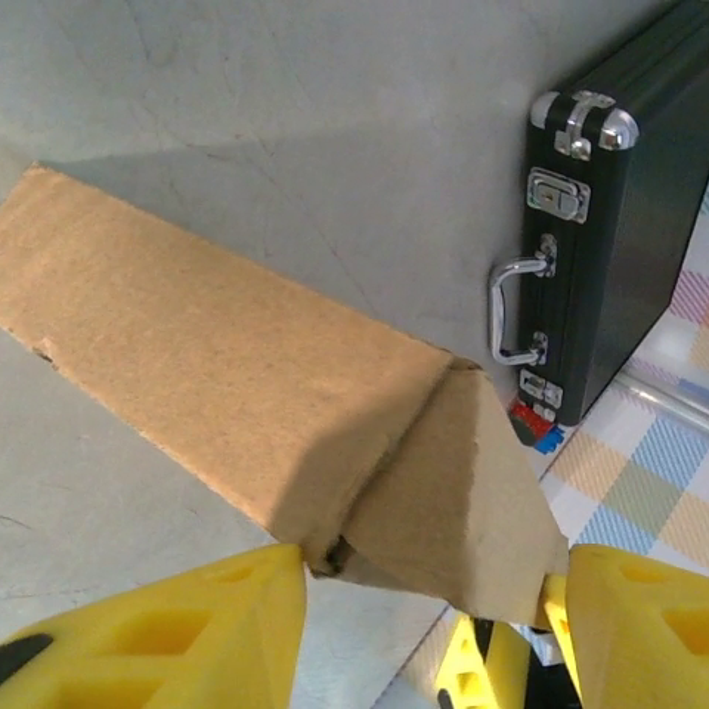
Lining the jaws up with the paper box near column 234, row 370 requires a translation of 4 centimeters left and 2 centimeters up.
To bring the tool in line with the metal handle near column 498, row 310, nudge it right.
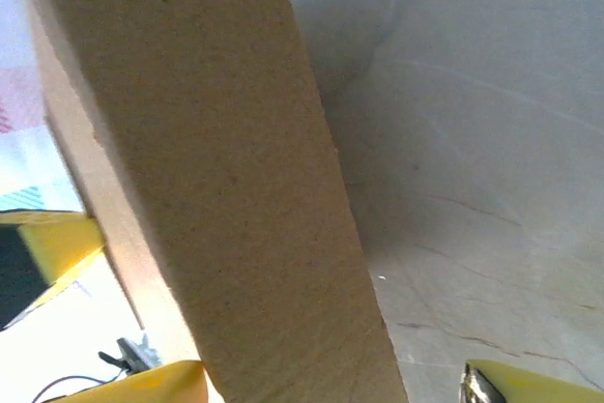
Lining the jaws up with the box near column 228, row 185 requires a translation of 2 centimeters left and 5 centimeters up.
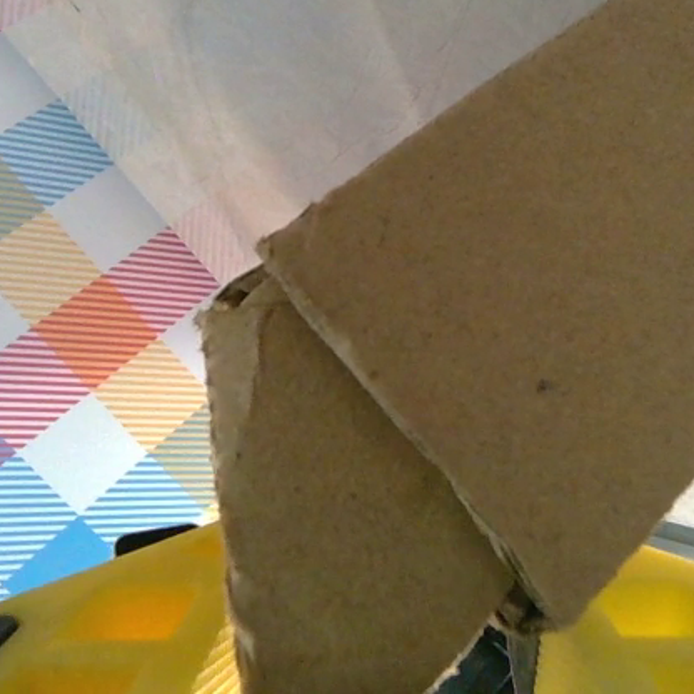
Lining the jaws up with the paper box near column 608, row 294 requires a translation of 2 centimeters right and 4 centimeters up.
